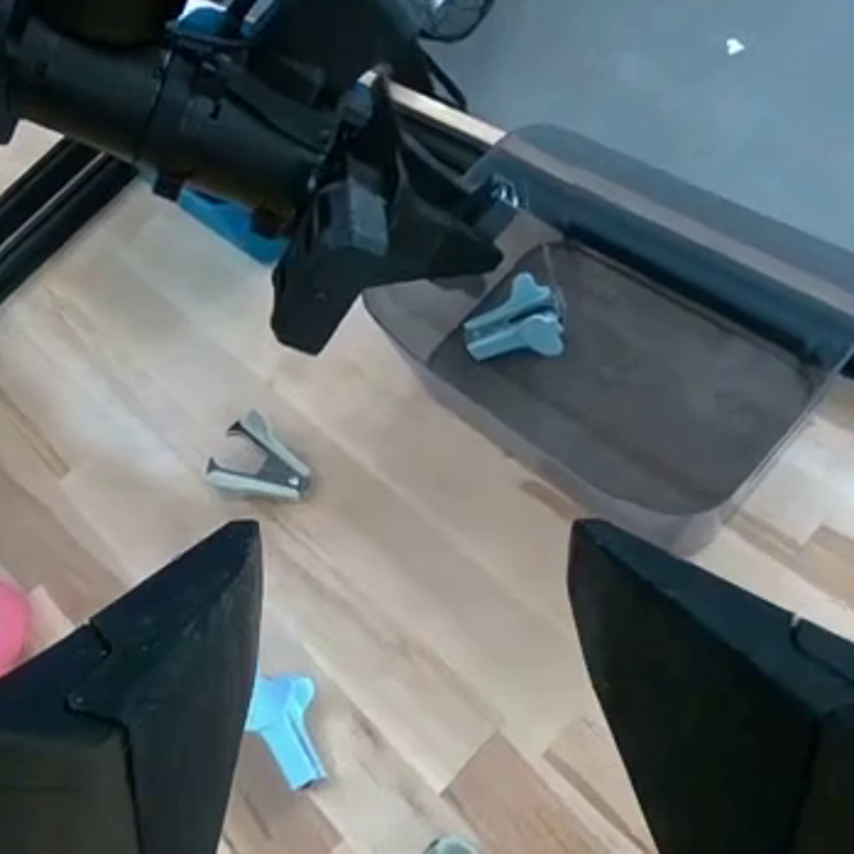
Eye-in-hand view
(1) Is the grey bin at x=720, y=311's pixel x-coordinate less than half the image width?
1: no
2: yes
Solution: 1
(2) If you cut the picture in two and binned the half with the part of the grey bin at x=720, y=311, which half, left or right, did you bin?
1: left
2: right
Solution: 2
